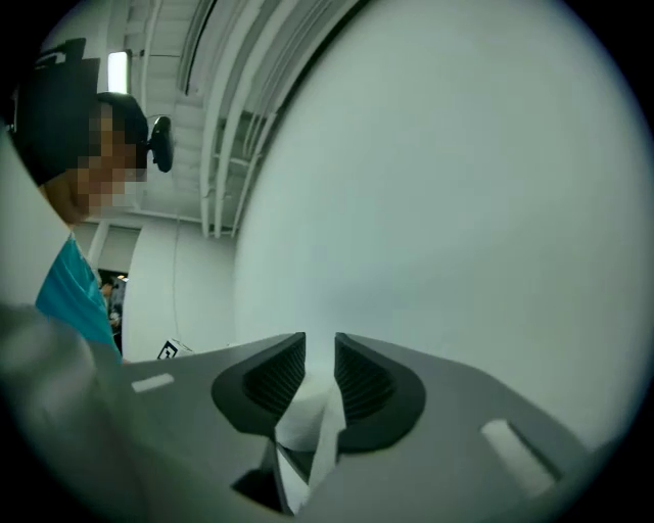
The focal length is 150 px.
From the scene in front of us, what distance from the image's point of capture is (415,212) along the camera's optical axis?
13.9cm

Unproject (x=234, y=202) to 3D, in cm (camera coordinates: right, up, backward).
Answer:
(-124.1, 77.0, -185.0)

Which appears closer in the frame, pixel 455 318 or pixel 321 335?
pixel 455 318

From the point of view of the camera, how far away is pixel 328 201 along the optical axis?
0.268m

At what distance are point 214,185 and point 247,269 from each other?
121.7 cm

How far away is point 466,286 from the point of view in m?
0.097

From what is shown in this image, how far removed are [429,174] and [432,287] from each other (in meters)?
0.112

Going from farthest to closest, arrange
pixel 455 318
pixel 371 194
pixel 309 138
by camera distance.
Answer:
pixel 309 138 → pixel 371 194 → pixel 455 318

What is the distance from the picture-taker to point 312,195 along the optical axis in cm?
32.2

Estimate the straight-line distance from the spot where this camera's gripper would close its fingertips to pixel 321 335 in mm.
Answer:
152

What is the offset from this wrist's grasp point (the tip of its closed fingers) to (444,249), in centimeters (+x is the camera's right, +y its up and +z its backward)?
(10.9, 6.1, -0.8)

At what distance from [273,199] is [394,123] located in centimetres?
54.6

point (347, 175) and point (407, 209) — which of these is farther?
point (347, 175)

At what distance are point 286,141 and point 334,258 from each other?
2.326 feet

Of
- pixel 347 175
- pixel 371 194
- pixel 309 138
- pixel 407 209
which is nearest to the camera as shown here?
pixel 407 209

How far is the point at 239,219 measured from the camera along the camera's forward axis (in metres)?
1.889

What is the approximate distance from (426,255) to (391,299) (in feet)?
0.186

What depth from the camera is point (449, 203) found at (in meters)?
0.112

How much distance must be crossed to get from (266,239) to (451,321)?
2.030 feet

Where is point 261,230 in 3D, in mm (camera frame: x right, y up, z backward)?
(-321, 144, -724)

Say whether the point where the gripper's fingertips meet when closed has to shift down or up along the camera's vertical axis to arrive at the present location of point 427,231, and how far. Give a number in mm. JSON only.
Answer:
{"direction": "up", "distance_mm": 79}

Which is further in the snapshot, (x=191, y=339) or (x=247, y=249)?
(x=191, y=339)

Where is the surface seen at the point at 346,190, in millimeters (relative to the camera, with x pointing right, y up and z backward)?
(33, 108, -229)

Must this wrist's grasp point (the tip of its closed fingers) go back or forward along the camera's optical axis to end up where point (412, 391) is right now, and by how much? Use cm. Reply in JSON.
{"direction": "back", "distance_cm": 6.1}

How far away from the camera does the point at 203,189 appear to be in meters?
1.245

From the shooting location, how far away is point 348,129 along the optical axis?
24.1 cm

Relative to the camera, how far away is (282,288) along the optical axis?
0.396 metres
